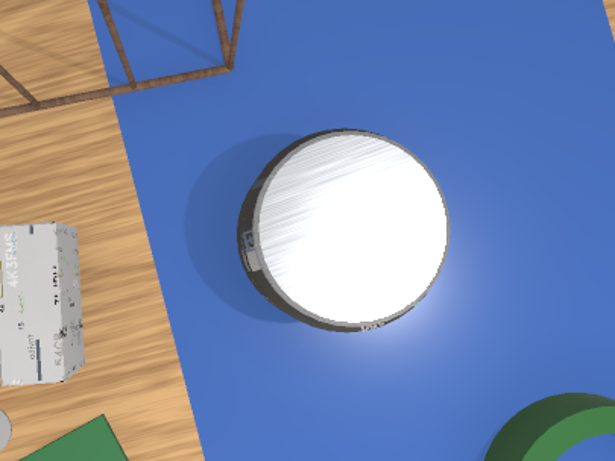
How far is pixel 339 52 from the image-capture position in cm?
52.8

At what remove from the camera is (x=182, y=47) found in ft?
1.71

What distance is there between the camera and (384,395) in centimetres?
52.5

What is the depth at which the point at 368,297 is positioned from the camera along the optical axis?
419 mm

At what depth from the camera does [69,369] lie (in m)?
0.45

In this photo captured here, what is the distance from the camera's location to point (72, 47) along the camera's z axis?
1.688 feet

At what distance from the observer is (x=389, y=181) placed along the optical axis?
16.59 inches

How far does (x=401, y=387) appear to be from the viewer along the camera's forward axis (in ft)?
1.73

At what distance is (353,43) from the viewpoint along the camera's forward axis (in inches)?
20.84
